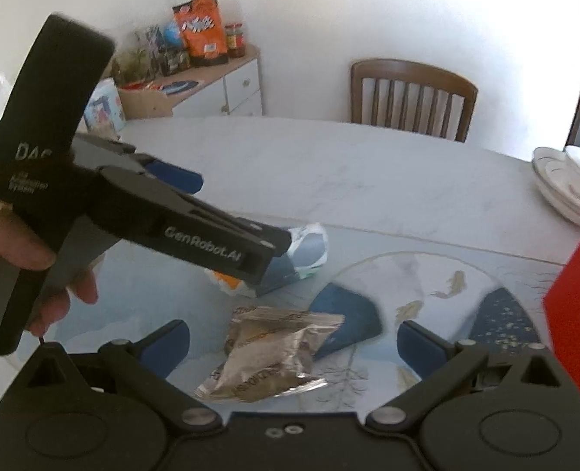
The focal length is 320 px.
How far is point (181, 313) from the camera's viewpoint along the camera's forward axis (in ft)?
0.961

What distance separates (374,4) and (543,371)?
119.8cm

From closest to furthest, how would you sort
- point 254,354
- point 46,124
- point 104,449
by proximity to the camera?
point 104,449 < point 46,124 < point 254,354

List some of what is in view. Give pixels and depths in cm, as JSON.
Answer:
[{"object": "foil packet", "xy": [272, 350], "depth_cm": 22.0}]

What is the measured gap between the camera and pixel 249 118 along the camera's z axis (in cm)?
63.3

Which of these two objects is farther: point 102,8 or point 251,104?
point 251,104

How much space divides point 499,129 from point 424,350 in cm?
129.2

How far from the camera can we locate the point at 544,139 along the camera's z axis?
38.14 inches

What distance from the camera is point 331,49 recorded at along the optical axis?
104.6cm

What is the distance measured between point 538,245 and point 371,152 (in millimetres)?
300

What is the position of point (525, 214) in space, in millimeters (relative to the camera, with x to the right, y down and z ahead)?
(345, -34, 381)

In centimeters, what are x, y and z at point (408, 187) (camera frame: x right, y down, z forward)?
(16.6, -6.8, 43.0)

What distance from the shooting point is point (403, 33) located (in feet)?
3.035

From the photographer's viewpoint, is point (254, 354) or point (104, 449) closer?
point (104, 449)

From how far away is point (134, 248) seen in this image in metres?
0.366

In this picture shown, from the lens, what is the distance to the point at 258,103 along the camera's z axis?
1.213 meters

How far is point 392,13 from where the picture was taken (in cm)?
88.5

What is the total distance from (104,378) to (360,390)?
0.682ft
